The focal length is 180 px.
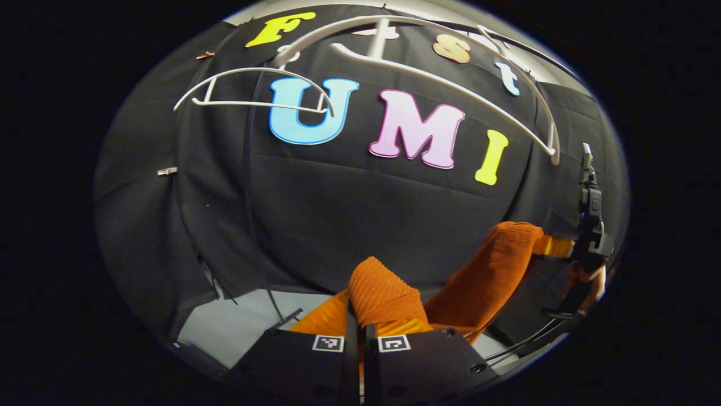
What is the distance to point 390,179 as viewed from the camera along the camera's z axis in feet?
2.02

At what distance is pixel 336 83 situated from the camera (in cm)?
45.4

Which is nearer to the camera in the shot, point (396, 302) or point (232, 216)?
point (396, 302)

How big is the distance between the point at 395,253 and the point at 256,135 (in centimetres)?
78.0

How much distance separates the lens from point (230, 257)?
2.405 feet

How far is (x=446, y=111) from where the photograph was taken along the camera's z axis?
1.675 ft

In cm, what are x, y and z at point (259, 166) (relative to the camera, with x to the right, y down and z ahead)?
(-36.4, -15.6, 56.3)

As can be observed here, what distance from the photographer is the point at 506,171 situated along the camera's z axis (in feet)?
1.99

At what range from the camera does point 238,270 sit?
0.78 metres

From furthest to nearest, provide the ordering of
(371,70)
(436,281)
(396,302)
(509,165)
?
(436,281), (509,165), (371,70), (396,302)

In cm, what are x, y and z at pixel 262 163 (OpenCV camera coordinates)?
(-35.1, -16.9, 55.9)

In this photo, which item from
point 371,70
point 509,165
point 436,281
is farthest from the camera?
point 436,281

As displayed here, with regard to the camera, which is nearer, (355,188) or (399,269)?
(355,188)

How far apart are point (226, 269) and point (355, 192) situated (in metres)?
0.87

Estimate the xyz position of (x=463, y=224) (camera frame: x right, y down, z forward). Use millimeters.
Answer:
(464, 98, 711)

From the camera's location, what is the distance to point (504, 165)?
1.954ft

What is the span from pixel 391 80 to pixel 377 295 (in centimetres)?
65.6

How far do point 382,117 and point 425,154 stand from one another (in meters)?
0.21

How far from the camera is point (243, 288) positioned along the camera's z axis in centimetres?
83.9

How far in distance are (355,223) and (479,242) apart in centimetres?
65.4

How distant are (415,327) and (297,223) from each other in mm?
665

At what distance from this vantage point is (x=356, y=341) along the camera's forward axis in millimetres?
65

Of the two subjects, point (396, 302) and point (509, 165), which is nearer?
point (396, 302)
